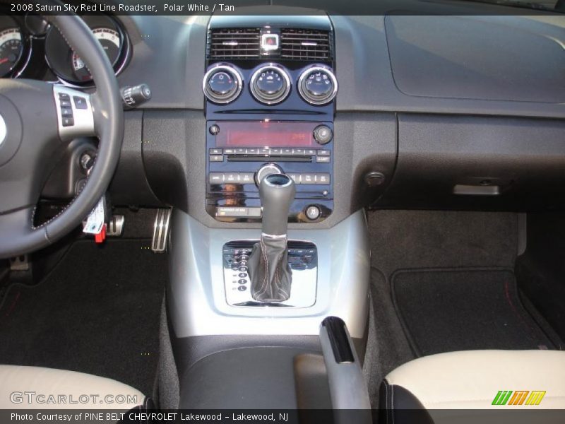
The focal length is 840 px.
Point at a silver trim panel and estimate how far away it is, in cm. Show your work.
Position in the image: (226, 319)
Edges: (168, 283), (369, 279)
Size in the image = sqrt((369 - 168)^2 + (283 - 279)^2) = 201 px
Real size: about 36.4 cm
Distance = focal length * real size / size in the image = 840 * 36.4 / 201 = 152.1 cm
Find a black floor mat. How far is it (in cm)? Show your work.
Position in the image: (464, 311)
Edges: (393, 297), (553, 345)
Size in the image = sqrt((553 - 393)^2 + (345 - 297)^2) = 167 px
Real size: about 40.3 cm
Distance = focal length * real size / size in the image = 840 * 40.3 / 167 = 202.7 cm
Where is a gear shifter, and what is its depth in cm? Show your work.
Position in the image: (272, 242)
Edges: (268, 301), (278, 174)
Size in the image = sqrt((278 - 268)^2 + (301 - 174)^2) = 127 px
Real size: about 21.3 cm
Distance = focal length * real size / size in the image = 840 * 21.3 / 127 = 140.9 cm
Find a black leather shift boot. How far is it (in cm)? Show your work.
Position in the image: (270, 270)
Edges: (268, 236), (270, 301)
Size in the image = sqrt((270 - 268)^2 + (301 - 236)^2) = 65 px
Real size: about 11.2 cm
Distance = focal length * real size / size in the image = 840 * 11.2 / 65 = 144.7 cm
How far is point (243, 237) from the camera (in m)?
1.571
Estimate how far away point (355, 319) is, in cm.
150.2
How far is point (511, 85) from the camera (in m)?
1.624
